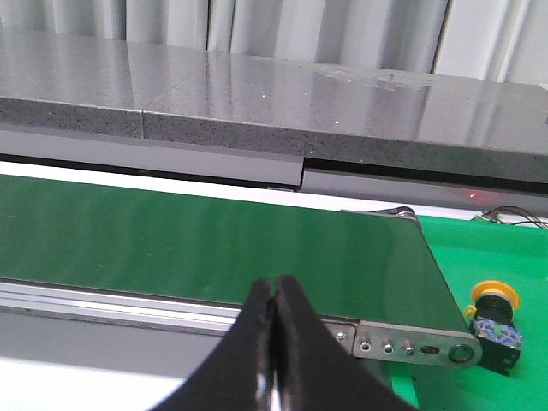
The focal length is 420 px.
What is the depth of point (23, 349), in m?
0.310
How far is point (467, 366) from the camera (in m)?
0.278
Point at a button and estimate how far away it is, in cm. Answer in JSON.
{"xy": [494, 318], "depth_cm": 34.6}
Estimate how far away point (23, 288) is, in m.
0.281
